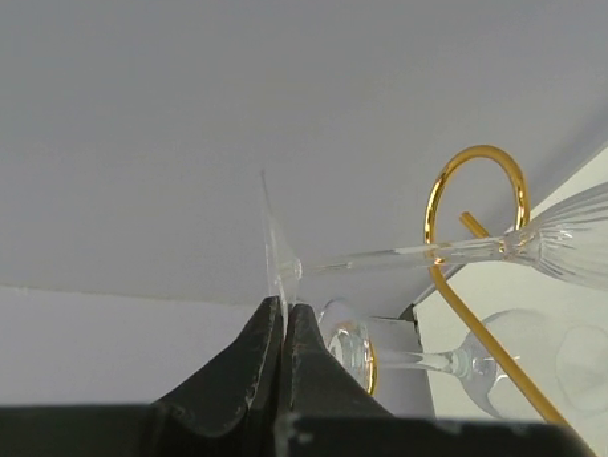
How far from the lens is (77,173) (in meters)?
0.461

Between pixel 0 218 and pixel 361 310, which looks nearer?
pixel 0 218

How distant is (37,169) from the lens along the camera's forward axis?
45.0 cm

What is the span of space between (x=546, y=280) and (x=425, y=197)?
0.466ft

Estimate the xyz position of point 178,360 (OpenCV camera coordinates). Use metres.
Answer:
(-0.150, 0.158, 0.617)

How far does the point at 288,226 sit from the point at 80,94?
24.3 cm

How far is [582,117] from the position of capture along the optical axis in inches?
18.11

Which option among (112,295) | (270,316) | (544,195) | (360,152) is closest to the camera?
(270,316)

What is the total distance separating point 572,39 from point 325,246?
312 millimetres

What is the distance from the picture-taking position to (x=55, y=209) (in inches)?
19.47

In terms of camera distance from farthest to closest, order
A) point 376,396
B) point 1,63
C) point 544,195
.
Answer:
1. point 376,396
2. point 544,195
3. point 1,63

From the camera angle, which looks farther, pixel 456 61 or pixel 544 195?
pixel 544 195

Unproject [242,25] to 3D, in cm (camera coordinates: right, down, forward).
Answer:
(-4.2, -13.7, 36.0)

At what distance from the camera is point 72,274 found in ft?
1.931

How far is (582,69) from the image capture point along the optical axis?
41.6cm

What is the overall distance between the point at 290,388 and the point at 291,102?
357 millimetres

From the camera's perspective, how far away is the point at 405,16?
14.32 inches

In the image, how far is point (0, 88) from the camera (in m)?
0.380

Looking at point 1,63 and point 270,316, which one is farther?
point 1,63

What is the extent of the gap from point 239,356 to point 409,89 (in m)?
0.359

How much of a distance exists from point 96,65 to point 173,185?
5.40 inches

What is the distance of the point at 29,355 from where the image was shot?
0.562 meters

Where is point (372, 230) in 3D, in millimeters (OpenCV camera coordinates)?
(75, 3, 576)
